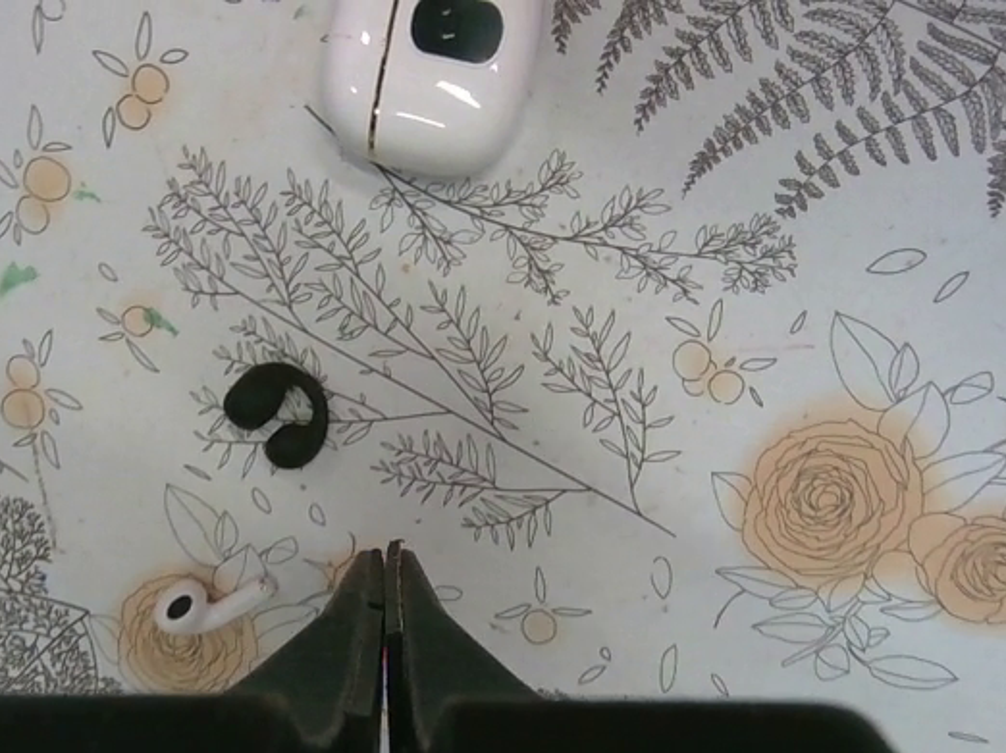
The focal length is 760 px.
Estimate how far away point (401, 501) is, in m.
0.20
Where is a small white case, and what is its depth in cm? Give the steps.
Position in the image: (413, 110)
Edge pixels: (322, 88), (527, 88)
Size in pixels = 527 - 322 = 205 px
Actual size ≈ 4.4 cm
Distance = focal length * actual size / size in pixels = 760 * 4.4 / 205 = 16.3 cm
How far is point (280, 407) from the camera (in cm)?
19.6
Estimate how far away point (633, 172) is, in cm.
17.6
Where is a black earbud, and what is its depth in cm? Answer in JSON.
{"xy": [253, 399], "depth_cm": 19.2}
